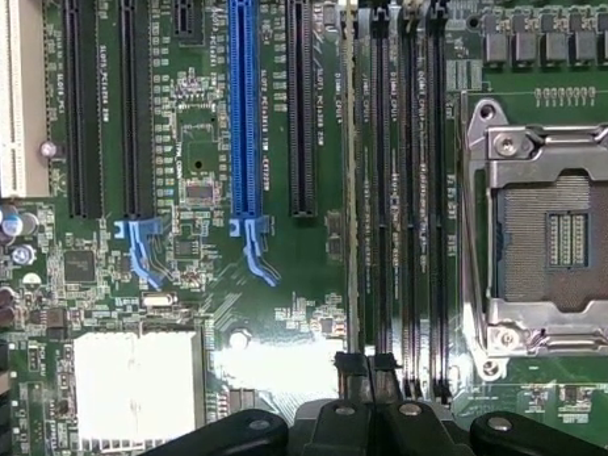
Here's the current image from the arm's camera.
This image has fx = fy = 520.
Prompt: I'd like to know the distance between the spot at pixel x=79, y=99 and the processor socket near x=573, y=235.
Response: Just about 187 millimeters.

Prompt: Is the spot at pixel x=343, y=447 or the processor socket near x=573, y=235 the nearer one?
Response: The spot at pixel x=343, y=447 is nearer the lens.

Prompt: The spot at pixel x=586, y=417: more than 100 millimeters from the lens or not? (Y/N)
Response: Y.

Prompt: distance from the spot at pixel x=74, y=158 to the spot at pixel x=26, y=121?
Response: About 20 millimeters, straight-line.

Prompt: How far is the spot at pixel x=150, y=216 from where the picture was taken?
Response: Roughly 197 millimeters.

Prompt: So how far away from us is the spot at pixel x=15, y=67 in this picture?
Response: 189 millimeters, roughly.

